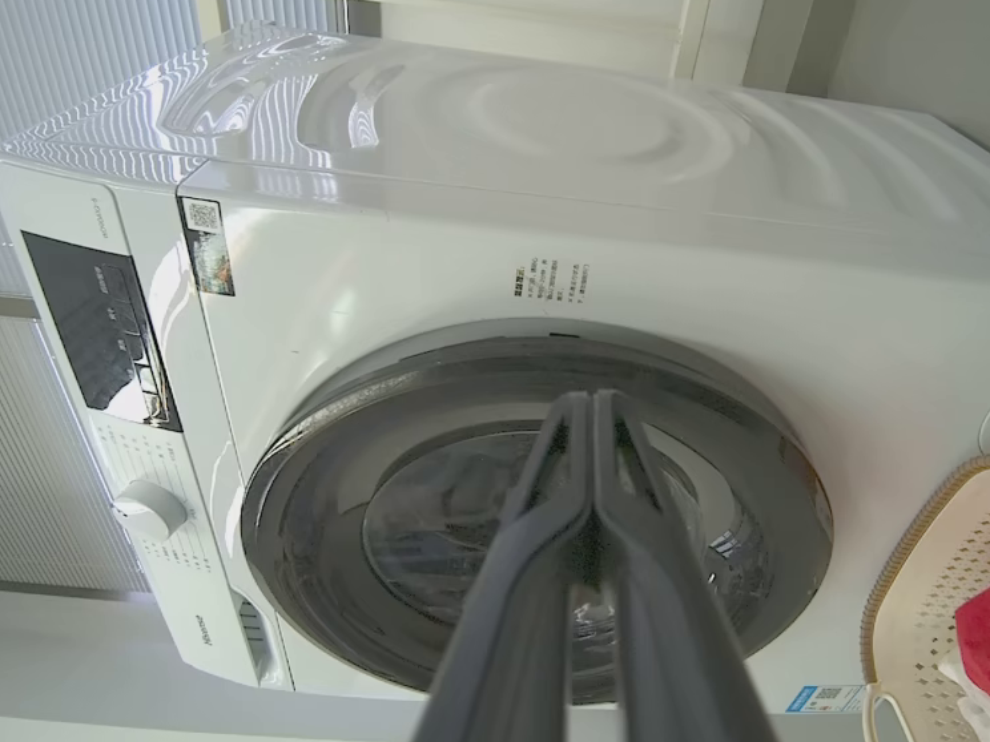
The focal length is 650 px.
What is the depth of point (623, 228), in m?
0.408
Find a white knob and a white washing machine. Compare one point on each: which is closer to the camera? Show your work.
White knob: at (149, 511), depth ≈ 48.5 cm
White washing machine: at (367, 238), depth ≈ 40.2 cm
Comparison: 40.2 < 48.5
Closer to the camera: white washing machine
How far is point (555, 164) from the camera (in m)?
0.460
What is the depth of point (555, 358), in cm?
39.4
